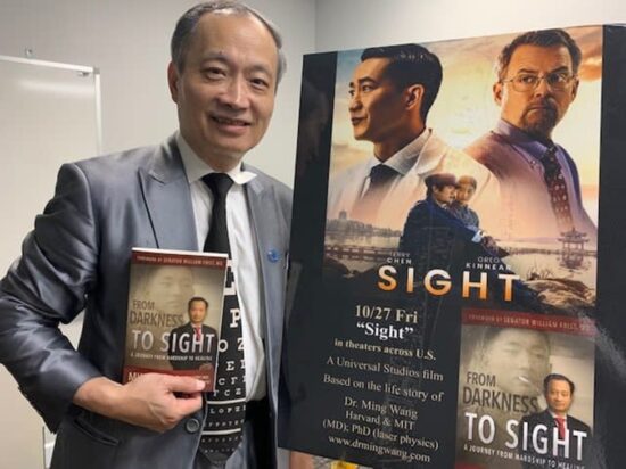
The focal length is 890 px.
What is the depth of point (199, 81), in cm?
136.3
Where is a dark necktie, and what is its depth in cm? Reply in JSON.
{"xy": [231, 335], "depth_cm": 134.8}
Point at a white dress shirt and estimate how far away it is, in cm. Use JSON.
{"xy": [238, 255], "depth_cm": 142.2}
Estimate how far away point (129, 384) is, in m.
1.264
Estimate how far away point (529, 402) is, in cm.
112.0
